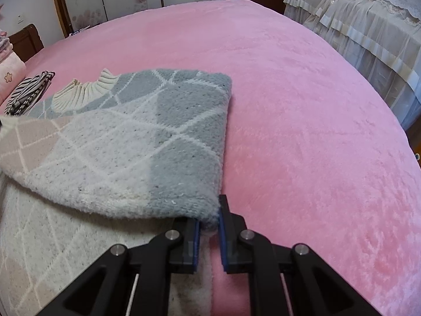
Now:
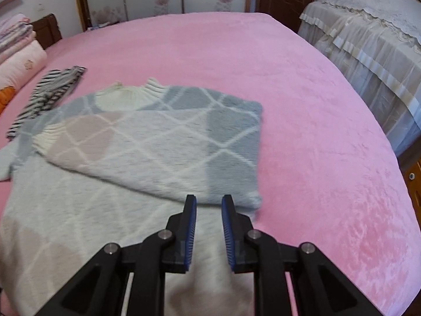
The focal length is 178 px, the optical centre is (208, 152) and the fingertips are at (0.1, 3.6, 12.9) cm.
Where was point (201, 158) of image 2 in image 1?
[147, 153]
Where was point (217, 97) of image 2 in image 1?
[170, 76]
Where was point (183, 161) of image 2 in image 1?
[124, 161]
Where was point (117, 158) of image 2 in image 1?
[53, 167]
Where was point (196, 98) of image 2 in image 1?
[146, 81]
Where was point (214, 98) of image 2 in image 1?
[166, 78]
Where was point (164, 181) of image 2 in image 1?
[90, 188]
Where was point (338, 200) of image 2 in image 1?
[342, 202]
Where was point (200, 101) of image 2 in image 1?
[150, 84]
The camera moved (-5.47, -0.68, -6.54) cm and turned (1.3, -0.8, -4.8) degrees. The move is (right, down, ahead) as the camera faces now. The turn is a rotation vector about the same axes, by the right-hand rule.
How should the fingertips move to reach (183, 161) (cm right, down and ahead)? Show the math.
Match in image 1: (124, 161)
Lens distortion: too large to triangulate
Depth: about 22.0 cm
Right of the camera = (x - centre x) * depth / focal length = (183 - 208) * 22.0 / 178 = -3.1 cm
Down from the camera = (y - centre y) * depth / focal length = (161 - 152) * 22.0 / 178 = 1.1 cm
From the fingertips = (right, down, depth) - fingertips = (-3.1, 1.1, 22.0) - (0.1, 3.6, 12.9) = (-3.2, -2.5, 9.1) cm
If I closed now, would that point be between the fingertips? no
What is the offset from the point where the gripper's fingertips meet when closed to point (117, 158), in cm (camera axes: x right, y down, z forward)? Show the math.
Match in image 1: (53, 167)
Lens distortion: too large to triangulate
Depth: about 22.2 cm
Right of the camera: about -12.5 cm
Down from the camera: about 0.8 cm
From the fingertips = (right, down, depth) - fingertips = (-12.5, 0.8, 22.2) - (0.1, 3.6, 12.9) = (-12.6, -2.8, 9.3) cm
If I closed now, would that point be between the fingertips? no
